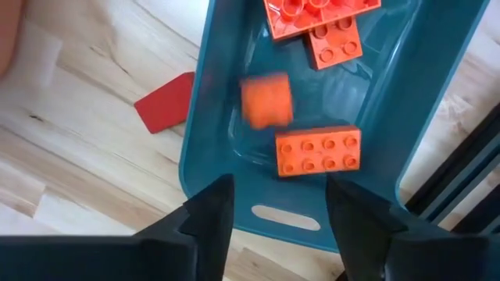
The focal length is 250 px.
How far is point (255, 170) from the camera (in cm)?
20.8
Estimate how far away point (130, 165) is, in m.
0.228
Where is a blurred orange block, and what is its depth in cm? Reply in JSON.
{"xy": [267, 99], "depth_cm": 17.2}
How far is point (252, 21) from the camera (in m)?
0.186
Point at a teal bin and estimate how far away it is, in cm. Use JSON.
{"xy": [437, 101], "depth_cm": 15.4}
